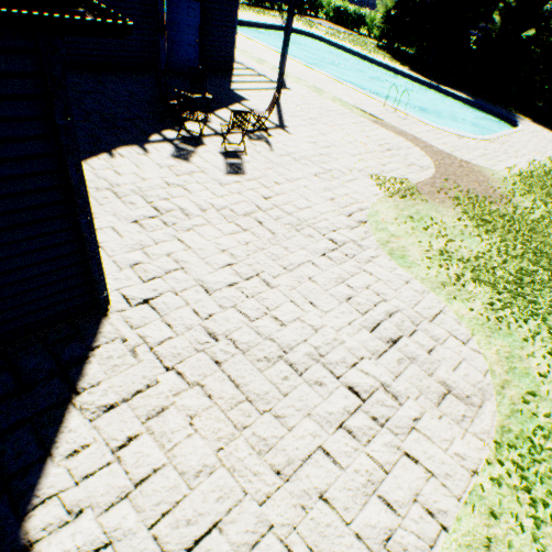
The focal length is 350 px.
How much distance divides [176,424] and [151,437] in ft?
0.92

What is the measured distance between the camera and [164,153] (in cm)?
892

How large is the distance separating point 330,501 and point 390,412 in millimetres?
1458

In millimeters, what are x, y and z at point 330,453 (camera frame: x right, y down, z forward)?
(649, 2095, 3980)

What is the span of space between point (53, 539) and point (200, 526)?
123 cm

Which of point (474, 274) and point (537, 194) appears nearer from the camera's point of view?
point (474, 274)

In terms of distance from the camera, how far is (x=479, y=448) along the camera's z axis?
170 inches

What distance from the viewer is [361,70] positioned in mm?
27981

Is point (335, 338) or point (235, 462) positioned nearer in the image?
point (235, 462)

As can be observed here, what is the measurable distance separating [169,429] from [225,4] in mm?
15675

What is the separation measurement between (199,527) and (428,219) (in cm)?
838

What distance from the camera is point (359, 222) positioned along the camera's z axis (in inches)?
322

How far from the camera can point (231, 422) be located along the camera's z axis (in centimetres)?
408

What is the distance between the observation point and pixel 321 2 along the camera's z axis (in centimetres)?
3951

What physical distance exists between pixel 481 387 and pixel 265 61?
18912 mm

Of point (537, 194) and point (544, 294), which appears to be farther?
point (537, 194)

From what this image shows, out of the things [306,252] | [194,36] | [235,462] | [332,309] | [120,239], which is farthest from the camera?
[194,36]

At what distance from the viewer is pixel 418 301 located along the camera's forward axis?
6384mm

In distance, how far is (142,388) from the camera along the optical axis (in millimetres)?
4239

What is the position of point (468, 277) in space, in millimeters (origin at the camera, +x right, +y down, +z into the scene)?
(4184, 42, 7321)

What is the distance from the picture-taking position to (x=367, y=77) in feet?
91.0

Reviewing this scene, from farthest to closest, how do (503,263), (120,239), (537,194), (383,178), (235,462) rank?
(537,194), (383,178), (503,263), (120,239), (235,462)

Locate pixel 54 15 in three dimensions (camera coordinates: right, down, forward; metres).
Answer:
(-1.52, -1.79, 2.68)
